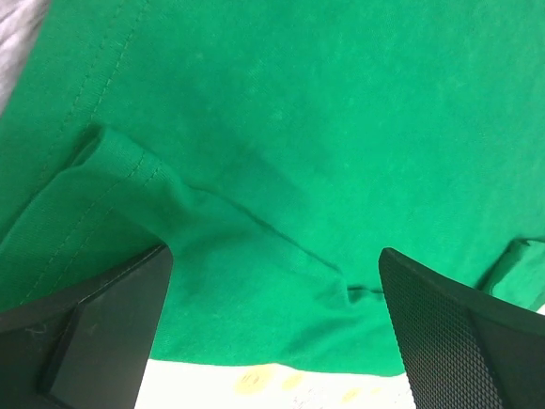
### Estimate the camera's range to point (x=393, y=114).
It's roughly 17.3 centimeters from the lens.

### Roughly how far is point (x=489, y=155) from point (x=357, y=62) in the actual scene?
It comes to 13.7 centimeters.

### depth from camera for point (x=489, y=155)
Roughly 23.2 centimeters.

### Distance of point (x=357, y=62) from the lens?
14.8 centimeters.

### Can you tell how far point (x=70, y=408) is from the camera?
It's about 8.0 centimeters away.

